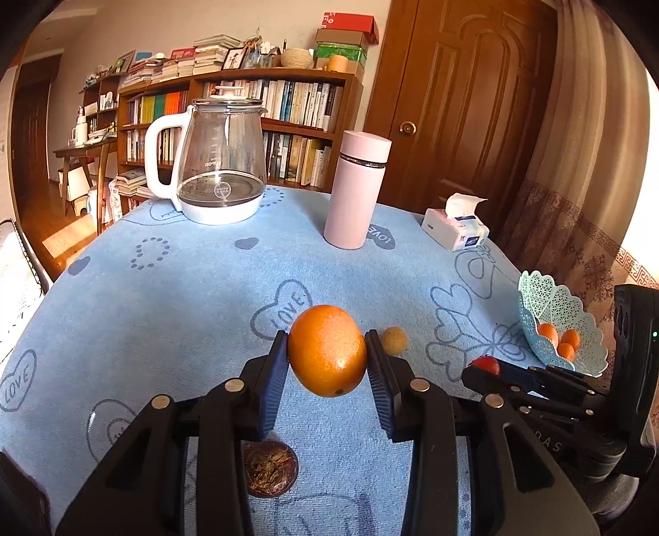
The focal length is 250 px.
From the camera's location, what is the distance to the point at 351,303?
0.275 meters

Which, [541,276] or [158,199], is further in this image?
[158,199]

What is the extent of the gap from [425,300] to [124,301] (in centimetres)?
34.7

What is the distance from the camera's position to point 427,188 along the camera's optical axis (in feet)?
3.664

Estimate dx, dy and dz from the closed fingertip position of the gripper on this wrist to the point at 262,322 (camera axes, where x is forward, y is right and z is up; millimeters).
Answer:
(99, -61, -13)

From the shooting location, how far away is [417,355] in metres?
0.232

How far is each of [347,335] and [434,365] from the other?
16.7cm

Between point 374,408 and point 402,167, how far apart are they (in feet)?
3.768

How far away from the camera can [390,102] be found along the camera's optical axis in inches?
37.51

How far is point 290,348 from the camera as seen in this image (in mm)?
108

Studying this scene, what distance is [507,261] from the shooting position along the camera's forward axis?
1.522 ft

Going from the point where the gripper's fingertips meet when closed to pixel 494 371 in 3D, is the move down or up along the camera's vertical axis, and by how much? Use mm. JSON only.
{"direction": "down", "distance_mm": 43}

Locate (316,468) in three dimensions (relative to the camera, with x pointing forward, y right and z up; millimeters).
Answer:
(134, -7, -133)

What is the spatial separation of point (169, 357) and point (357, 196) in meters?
0.284

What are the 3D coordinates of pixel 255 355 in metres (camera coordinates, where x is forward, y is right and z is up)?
(0.199, -0.060, -0.070)

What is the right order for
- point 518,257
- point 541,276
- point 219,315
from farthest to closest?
point 518,257 → point 541,276 → point 219,315

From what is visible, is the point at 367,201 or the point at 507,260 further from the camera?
the point at 507,260

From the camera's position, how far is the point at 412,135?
1008 millimetres

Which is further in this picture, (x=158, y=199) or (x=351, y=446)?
(x=158, y=199)

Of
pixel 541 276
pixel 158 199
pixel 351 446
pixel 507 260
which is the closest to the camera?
pixel 351 446

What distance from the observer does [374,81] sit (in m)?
0.922

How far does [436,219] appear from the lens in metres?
0.453

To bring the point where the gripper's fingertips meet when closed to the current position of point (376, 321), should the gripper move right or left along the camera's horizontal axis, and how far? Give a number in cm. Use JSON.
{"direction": "right", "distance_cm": 5.2}

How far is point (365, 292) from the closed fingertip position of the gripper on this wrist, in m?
0.169

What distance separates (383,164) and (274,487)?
346mm

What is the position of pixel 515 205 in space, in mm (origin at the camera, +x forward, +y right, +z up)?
(880, 848, 298)

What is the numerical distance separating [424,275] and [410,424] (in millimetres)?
308
